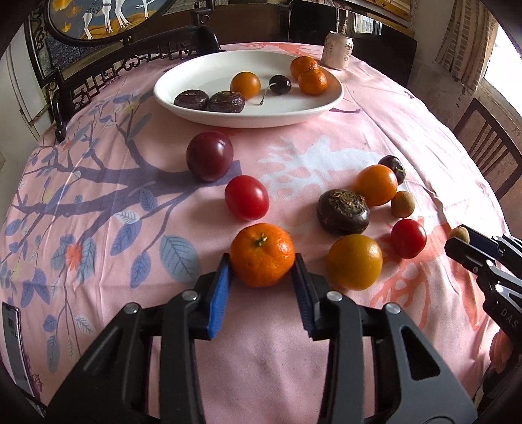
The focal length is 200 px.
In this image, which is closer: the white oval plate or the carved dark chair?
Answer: the white oval plate
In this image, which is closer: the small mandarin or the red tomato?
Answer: the small mandarin
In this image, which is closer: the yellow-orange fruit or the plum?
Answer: the yellow-orange fruit
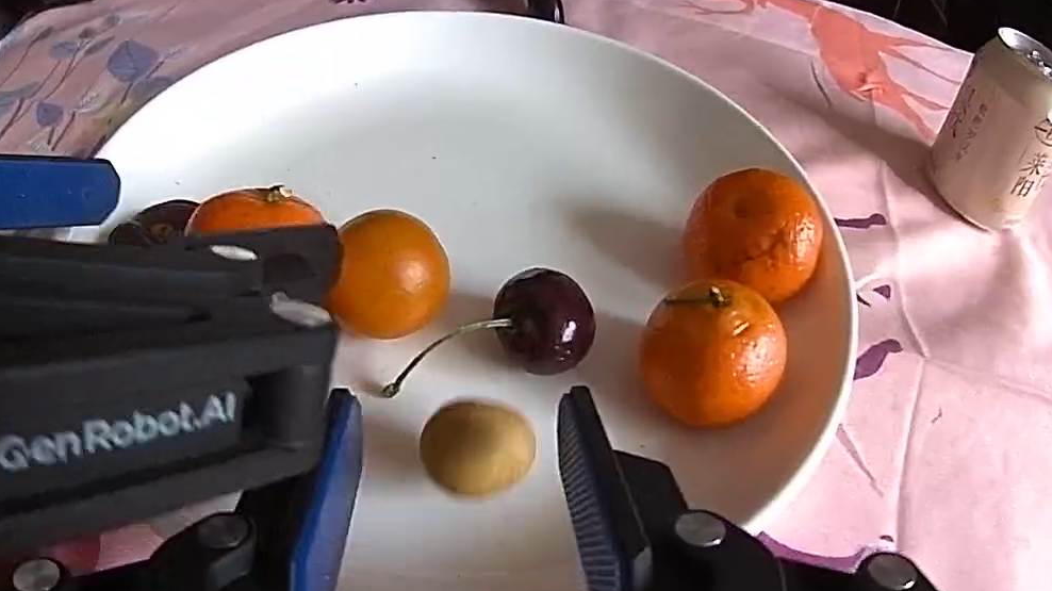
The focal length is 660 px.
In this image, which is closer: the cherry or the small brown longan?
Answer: the small brown longan
